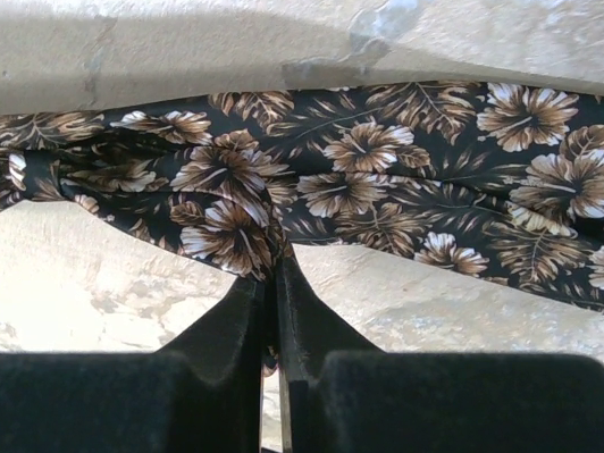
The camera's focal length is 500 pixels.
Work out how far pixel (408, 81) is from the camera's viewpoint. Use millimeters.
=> Approximately 143 millimeters.
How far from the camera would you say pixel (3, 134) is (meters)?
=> Approximately 0.158 meters.
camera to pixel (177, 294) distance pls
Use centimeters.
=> Approximately 23.0 centimeters.
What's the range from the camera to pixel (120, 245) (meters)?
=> Approximately 0.215 meters.
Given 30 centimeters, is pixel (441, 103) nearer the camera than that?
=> Yes.
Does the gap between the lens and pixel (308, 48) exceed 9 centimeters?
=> Yes.
